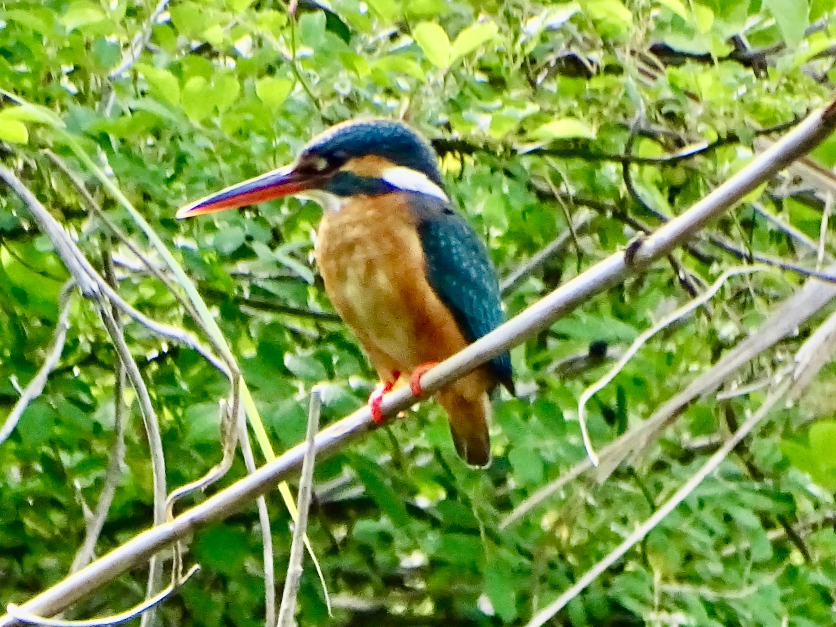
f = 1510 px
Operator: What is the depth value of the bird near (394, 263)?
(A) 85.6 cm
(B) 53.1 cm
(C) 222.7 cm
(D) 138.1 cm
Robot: (B) 53.1 cm
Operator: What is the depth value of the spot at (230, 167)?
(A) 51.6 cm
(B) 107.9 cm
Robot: (A) 51.6 cm
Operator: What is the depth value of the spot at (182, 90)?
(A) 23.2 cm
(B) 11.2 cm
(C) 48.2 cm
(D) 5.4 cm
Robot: (C) 48.2 cm
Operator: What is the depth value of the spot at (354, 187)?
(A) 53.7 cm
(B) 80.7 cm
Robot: (A) 53.7 cm
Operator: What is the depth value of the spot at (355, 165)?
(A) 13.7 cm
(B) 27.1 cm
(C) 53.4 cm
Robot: (C) 53.4 cm
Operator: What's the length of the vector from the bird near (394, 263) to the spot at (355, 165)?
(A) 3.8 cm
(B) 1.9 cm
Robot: (A) 3.8 cm
